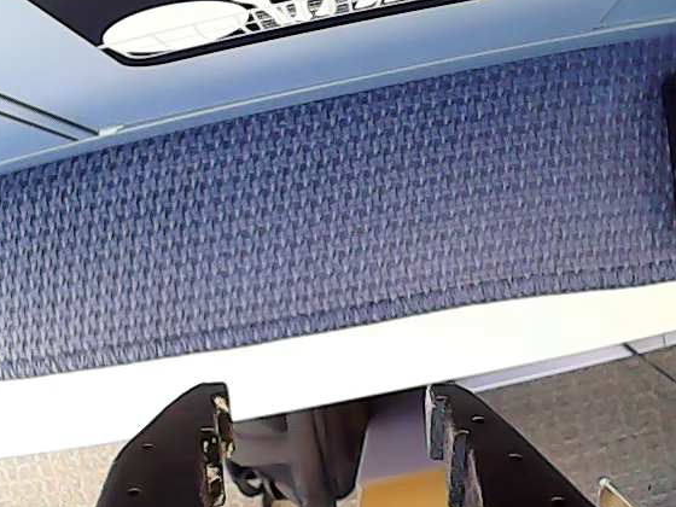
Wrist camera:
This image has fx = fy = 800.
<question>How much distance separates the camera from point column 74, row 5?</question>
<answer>14.8 centimetres.</answer>
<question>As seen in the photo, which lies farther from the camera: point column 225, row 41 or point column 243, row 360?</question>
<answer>Point column 243, row 360.</answer>
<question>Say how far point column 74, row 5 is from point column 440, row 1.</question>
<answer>8.2 centimetres.</answer>
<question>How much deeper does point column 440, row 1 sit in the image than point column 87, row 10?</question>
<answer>3.1 centimetres.</answer>
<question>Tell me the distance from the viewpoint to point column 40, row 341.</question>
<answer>26.3 centimetres.</answer>
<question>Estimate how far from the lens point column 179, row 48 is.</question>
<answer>18.2 centimetres.</answer>
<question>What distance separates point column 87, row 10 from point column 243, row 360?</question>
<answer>15.0 centimetres.</answer>
